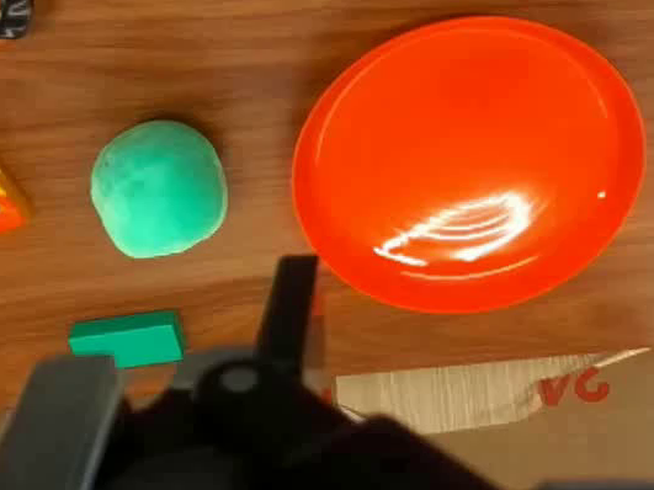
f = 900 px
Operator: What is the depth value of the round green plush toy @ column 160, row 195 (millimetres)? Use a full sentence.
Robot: Measured from the camera, the round green plush toy @ column 160, row 195 is 410 millimetres away.
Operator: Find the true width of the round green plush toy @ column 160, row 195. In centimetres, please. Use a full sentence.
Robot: To grasp the round green plush toy @ column 160, row 195, the gripper must open about 5.9 centimetres.
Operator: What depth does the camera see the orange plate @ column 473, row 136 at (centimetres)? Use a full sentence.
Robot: The orange plate @ column 473, row 136 lies at roughly 46.9 centimetres from the camera.
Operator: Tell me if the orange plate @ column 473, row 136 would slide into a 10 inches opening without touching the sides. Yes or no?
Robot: yes
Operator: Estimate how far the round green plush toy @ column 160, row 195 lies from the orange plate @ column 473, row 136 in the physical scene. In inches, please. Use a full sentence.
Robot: The distance separating the orange plate @ column 473, row 136 and the round green plush toy @ column 160, row 195 is roughly 6.3 inches.
